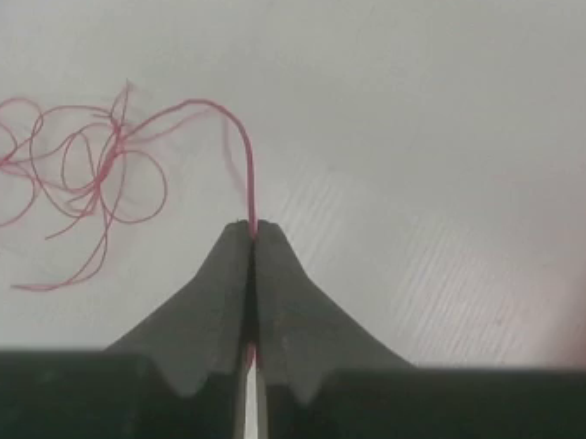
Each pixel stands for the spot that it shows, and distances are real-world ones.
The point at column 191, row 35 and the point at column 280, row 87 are 7.1 centimetres apart.
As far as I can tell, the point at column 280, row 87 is 43.1 centimetres from the camera.
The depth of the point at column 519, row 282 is 41.0 centimetres.
